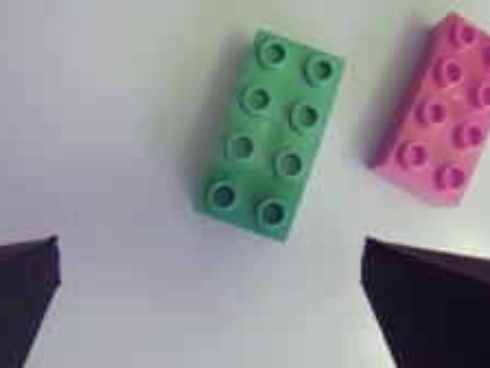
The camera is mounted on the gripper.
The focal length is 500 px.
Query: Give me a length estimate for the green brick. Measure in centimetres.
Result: 6.3
